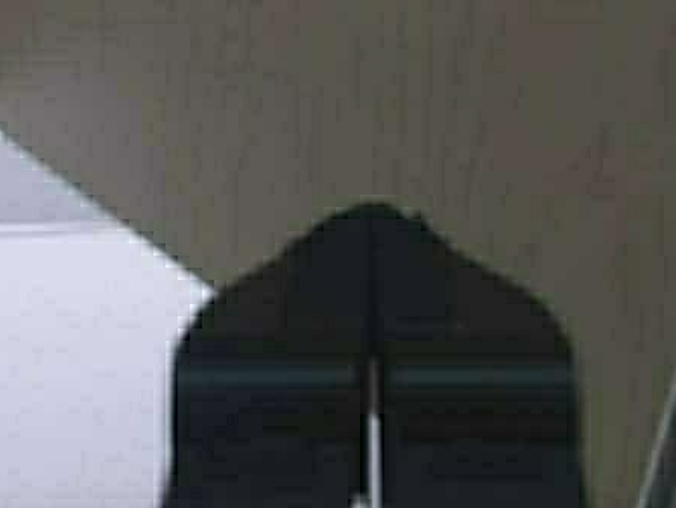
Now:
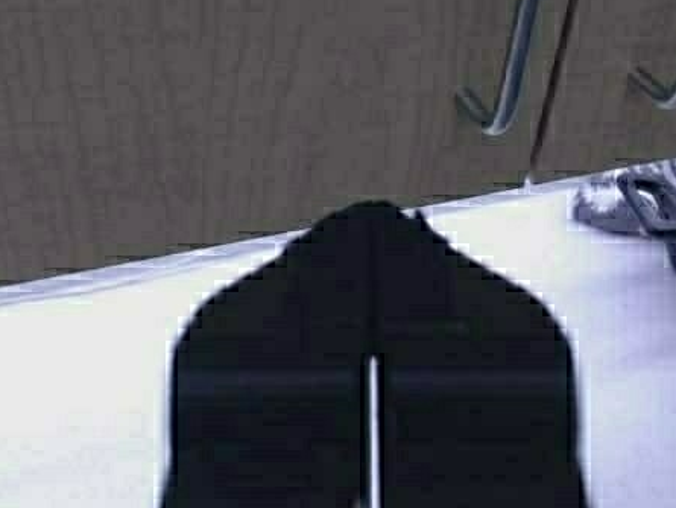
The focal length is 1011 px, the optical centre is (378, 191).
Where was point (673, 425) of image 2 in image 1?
out of view
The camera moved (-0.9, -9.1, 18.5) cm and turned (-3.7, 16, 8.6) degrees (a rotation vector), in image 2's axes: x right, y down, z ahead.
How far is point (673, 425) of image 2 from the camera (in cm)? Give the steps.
In image 1: out of view, so can't triangulate
Depth ≈ 74.8 cm
